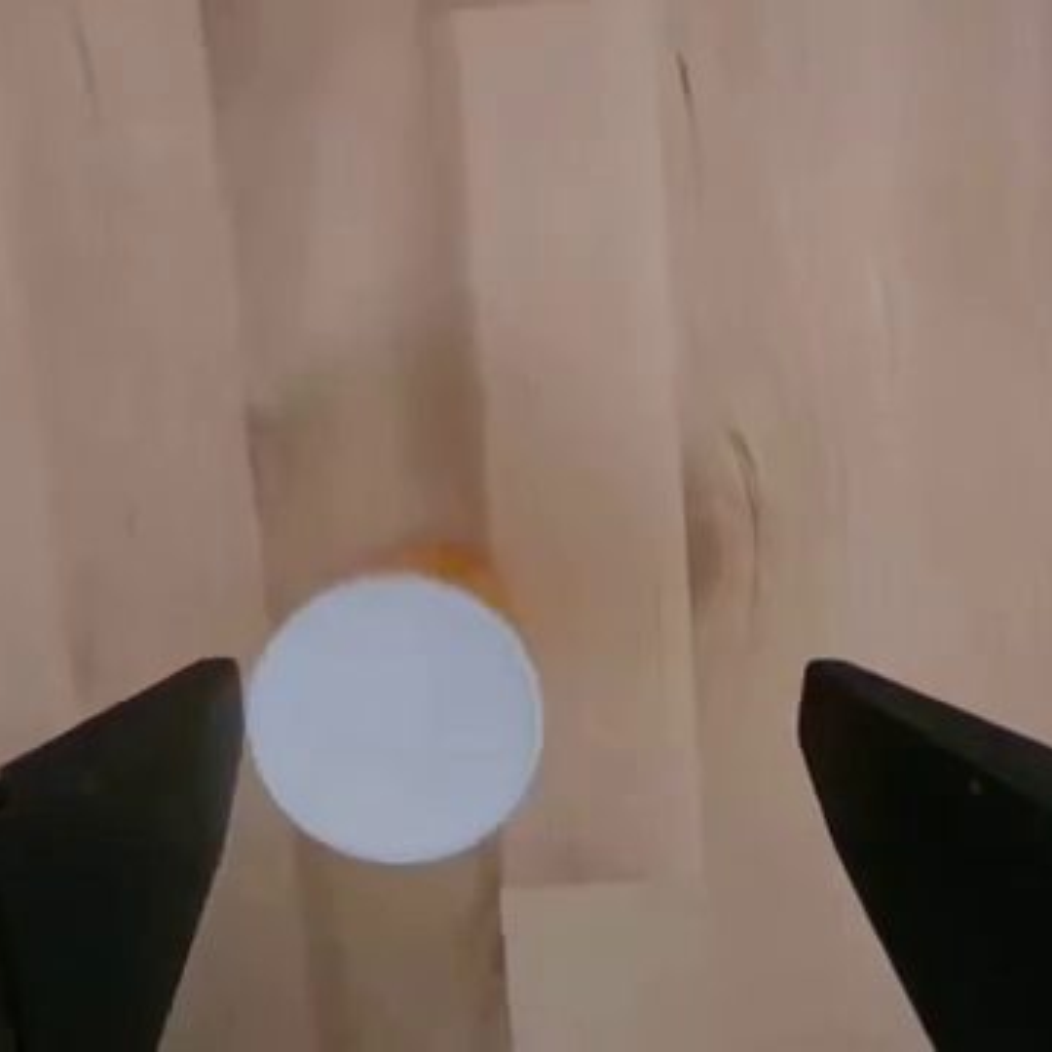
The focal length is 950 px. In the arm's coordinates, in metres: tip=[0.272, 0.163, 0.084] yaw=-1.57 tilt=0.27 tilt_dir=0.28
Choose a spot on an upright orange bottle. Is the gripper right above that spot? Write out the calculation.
Upright orange bottle: pixel (390, 717)
Going straight down, the gripper lands at: (531, 630)
Gap right in the picture ≈ -0.021 m
Gap up in the picture ≈ -0.014 m
Picture right, in the arm's axes = (cos(yaw), sin(yaw)) = (cos(-1.57), sin(-1.57)) = (0.001, -1.000)
Picture up, in the arm's axes = (-sin(yaw), cos(yaw)) = (1.000, 0.001)
Move = gap right × picture right + gap up × picture up = -0.021 × (0.001, -1.000) + (-0.014) × (1.000, 0.001) = (-0.014, 0.021) m
Goal = tip + move = (0.272, 0.163) + (-0.014, 0.021) = (0.258, 0.184) m
Length of the move = √((-0.014)² + 0.021²) = 0.025 m
Lined up (within 0.02 m)? 0.025 ≥ 0.02, so no
